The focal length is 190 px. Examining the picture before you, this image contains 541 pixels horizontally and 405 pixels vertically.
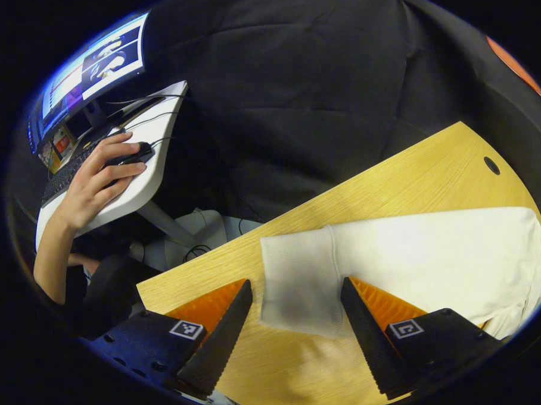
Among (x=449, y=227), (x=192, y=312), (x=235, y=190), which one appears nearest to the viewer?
(x=192, y=312)

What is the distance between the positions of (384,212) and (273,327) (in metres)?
0.170

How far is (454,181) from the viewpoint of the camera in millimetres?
182

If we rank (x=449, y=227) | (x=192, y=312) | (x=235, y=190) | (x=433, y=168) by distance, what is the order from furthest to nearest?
(x=235, y=190), (x=433, y=168), (x=449, y=227), (x=192, y=312)

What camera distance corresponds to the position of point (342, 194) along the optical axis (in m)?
0.190

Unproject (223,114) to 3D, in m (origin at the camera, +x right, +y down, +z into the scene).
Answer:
(-0.174, -0.345, 0.588)

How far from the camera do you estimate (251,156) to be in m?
0.742

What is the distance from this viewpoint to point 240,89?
0.499 meters

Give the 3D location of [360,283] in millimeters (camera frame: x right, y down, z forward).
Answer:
(67, 71, 122)

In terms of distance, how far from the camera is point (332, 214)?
0.180 metres

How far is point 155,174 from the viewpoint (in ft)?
0.792

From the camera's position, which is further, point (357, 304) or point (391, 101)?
point (391, 101)

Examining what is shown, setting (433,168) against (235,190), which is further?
(235,190)

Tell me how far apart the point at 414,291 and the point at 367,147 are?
62.5cm

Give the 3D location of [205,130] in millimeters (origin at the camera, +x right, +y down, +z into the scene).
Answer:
(-257, -309, 656)

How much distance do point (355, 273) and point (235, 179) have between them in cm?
78.8

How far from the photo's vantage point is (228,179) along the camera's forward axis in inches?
34.50

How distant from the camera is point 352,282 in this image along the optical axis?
125 millimetres

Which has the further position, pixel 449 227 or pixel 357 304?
pixel 449 227

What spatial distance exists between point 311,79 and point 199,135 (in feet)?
1.516

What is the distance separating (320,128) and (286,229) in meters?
0.530

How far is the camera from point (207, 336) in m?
0.071

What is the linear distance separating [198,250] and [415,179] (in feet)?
3.277
